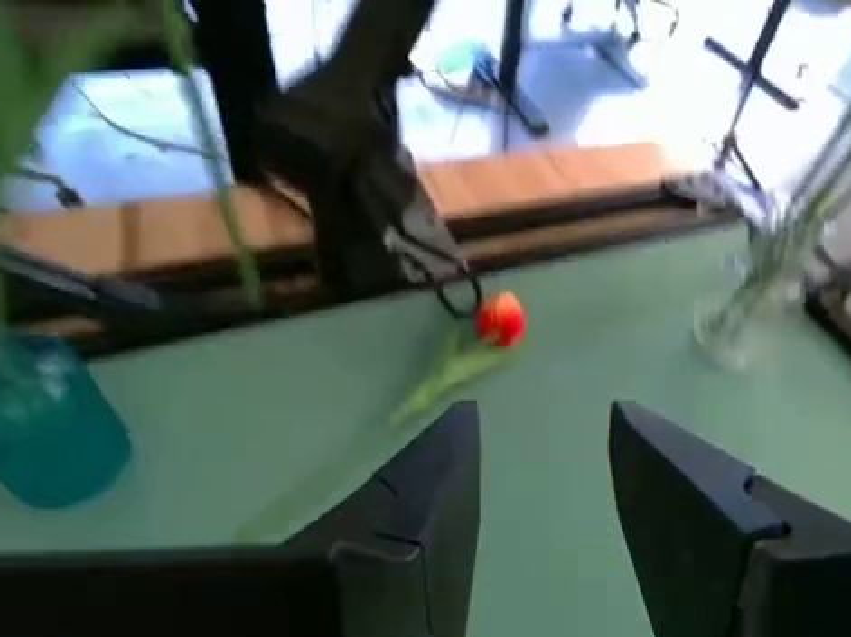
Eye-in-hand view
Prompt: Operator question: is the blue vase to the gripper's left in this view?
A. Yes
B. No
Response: A.

